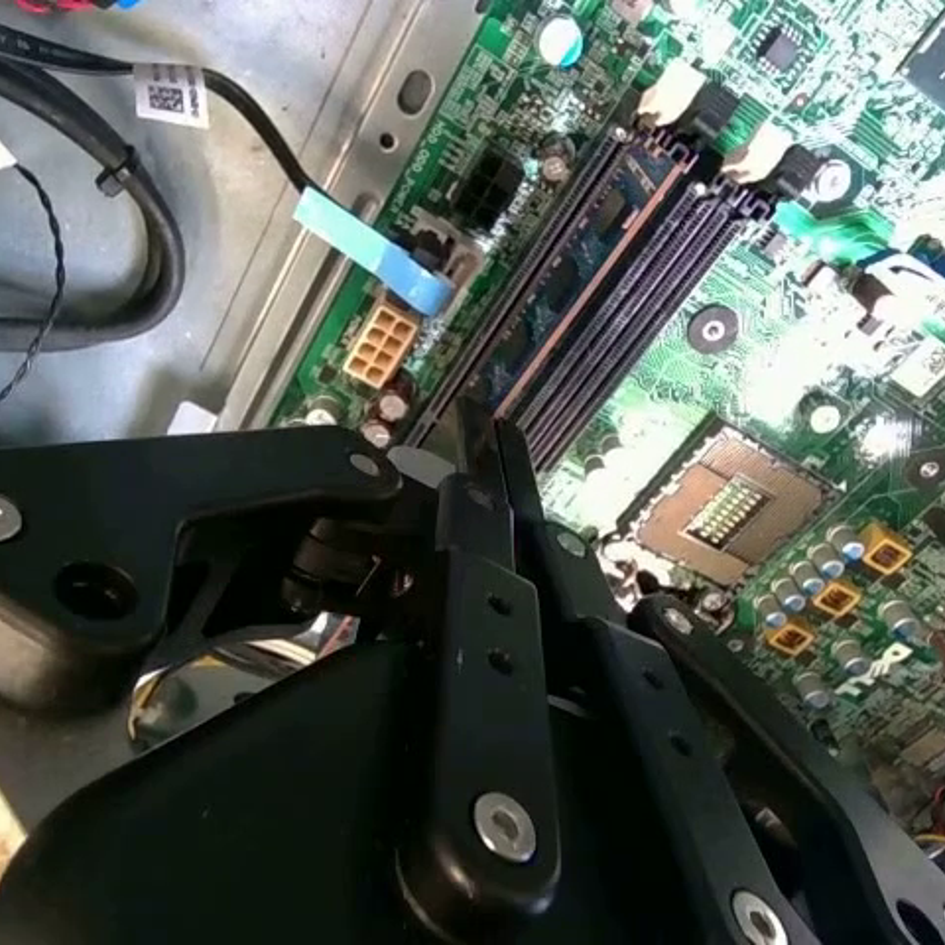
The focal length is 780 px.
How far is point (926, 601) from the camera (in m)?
0.23
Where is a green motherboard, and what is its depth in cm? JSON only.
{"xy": [829, 438], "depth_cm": 19.9}
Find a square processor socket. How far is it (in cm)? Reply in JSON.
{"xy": [715, 516], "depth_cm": 21.1}
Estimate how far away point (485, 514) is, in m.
0.12
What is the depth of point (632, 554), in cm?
21.8
